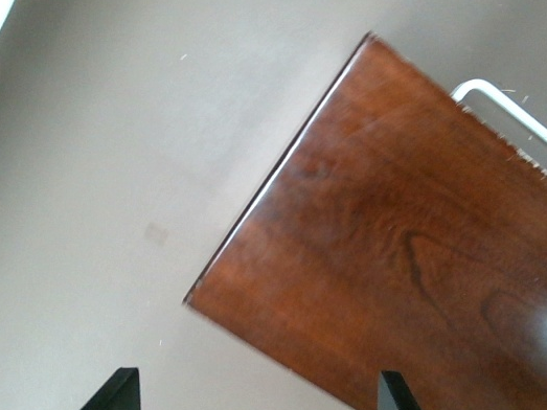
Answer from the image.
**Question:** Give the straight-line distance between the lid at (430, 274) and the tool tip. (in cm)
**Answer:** approx 20.8 centimeters

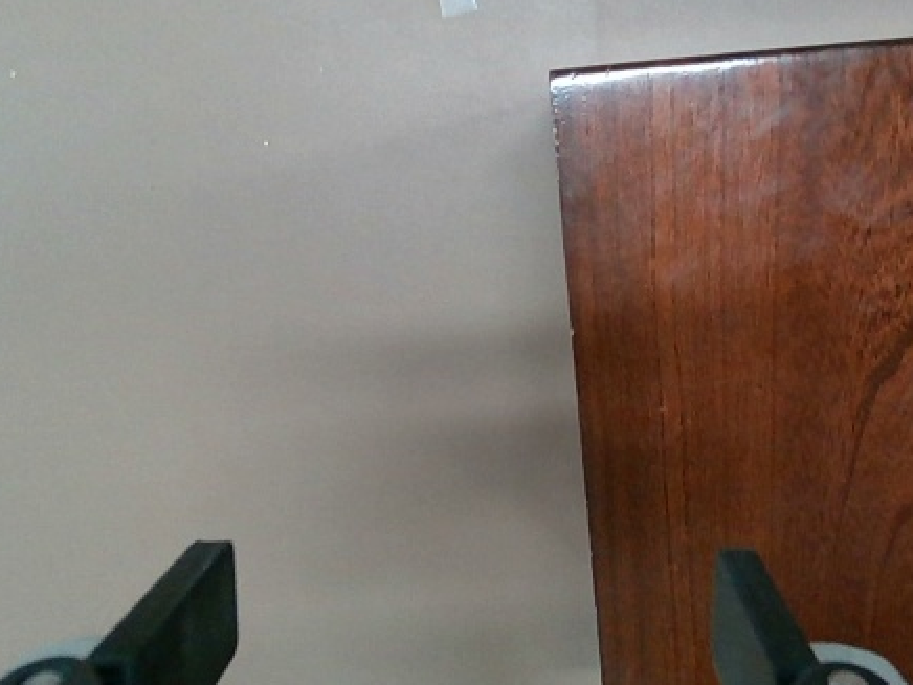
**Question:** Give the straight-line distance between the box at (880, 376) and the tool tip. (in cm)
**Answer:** approx 25.2 centimeters

